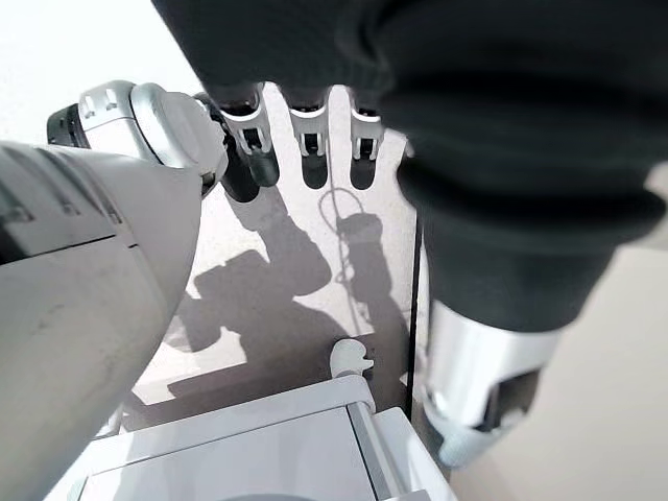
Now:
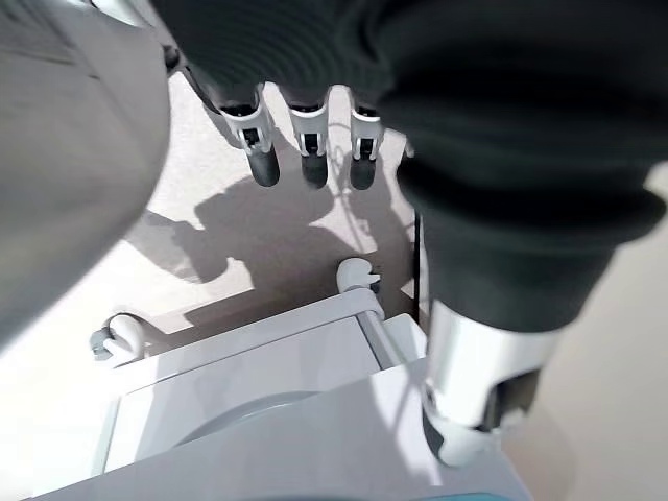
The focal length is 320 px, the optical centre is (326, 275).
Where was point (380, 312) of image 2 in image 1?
[371, 404]
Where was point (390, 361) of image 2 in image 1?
[378, 467]
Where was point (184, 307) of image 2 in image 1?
[169, 377]
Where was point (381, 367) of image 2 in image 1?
[370, 478]
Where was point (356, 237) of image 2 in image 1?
[353, 319]
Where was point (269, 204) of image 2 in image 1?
[271, 281]
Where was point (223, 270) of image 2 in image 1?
[215, 340]
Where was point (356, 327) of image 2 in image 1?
[345, 420]
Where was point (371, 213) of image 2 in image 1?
[370, 296]
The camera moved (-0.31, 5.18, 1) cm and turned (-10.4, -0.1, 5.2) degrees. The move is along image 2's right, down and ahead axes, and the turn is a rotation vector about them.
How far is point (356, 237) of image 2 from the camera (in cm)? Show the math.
Same point in image 1: (353, 319)
Lens distortion: small
Without the rotation = (353, 319) rotated by (10.4, 0.1, -5.2) degrees = (355, 258)
Parallax in y = 258 − 237 = 21 px
Pixels from centre = 258 − 275 = -17 px
Depth = (focal length × move down − pixels from centre × move ahead) / parallax = (320 × 5.18 − (-17) × 1) / 21 = (1657.6 − (-17)) / 21 = 1674.6 / 21 = 79.7 cm
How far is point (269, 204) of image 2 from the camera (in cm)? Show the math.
Same point in image 1: (271, 281)
Lens distortion: small
Without the rotation = (271, 281) rotated by (10.4, 0.1, -5.2) degrees = (269, 228)
Parallax in y = 228 − 204 = 24 px
Pixels from centre = 228 − 275 = -47 px
Depth = (focal length × move down − pixels from centre × move ahead) / parallax = (320 × 5.18 − (-47) × 1) / 24 = (1657.6 − (-47)) / 24 = 1704.6 / 24 = 71.0 cm
